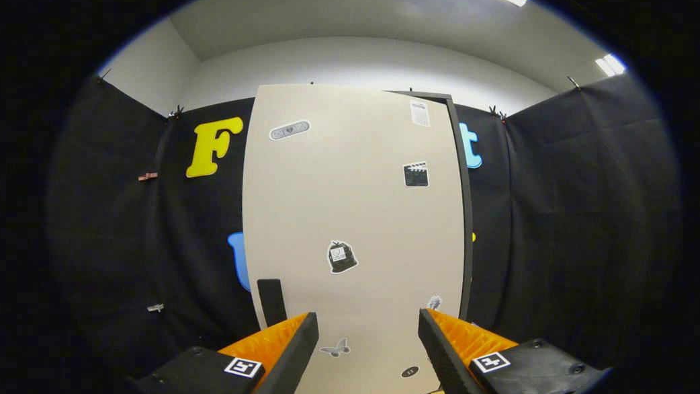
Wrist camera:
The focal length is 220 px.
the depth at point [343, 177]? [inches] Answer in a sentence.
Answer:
Relative to the camera, point [343, 177] sits at a depth of 12 in.
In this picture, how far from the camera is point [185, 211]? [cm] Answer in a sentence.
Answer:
The distance from the camera to point [185, 211] is 80 cm.
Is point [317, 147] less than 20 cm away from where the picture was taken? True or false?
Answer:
False
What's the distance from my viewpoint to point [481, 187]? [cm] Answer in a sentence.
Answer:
Looking through the camera, point [481, 187] is about 95 cm away.
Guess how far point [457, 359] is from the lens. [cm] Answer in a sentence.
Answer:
The distance from the camera to point [457, 359] is 6 cm.
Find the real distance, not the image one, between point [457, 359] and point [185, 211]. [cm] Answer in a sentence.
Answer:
The estimated distance from point [185, 211] to point [457, 359] is 110 cm.
